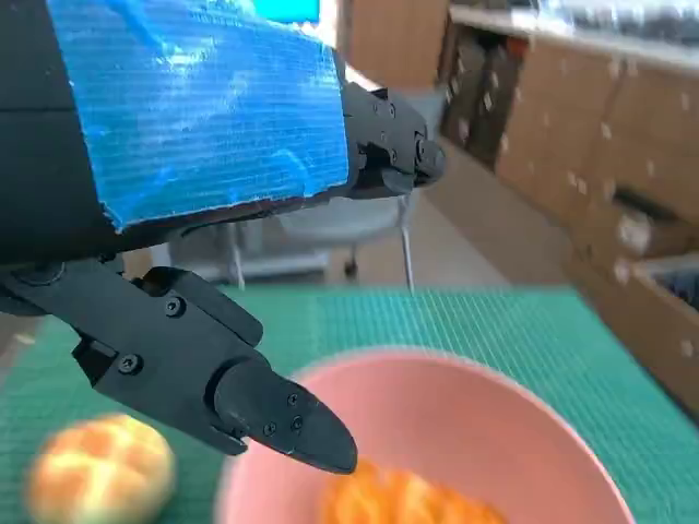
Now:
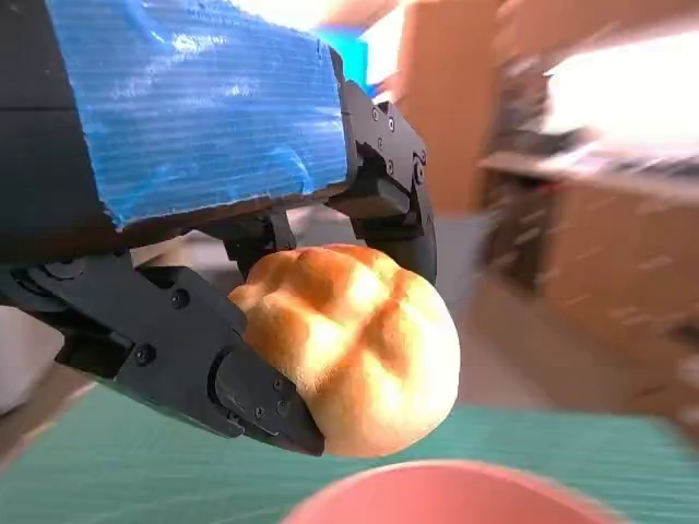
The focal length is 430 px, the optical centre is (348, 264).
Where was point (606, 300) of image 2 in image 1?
[556, 169]
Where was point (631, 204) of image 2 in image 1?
[592, 69]
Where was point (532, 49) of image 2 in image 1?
out of view
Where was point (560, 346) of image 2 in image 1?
[510, 214]
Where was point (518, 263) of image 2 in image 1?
[476, 132]
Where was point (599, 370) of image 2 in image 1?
[542, 235]
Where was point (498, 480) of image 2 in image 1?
[438, 366]
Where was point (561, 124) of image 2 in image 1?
out of view
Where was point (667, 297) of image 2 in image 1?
[612, 165]
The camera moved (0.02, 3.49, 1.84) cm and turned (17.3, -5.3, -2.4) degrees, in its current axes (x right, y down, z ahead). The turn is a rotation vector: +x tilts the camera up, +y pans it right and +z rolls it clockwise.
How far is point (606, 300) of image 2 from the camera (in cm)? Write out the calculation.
In image 1: (556, 169)
Lens distortion: small
Without the rotation = (556, 169) rotated by (-17.3, 5.3, 2.4) degrees = (605, 309)
Shift in y = 309 - 300 = 9 px, too small to triangulate
Estimated depth: about 205.0 cm
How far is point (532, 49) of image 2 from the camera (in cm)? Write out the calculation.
In image 1: out of view, so can't triangulate
Estimated depth: about 287.0 cm
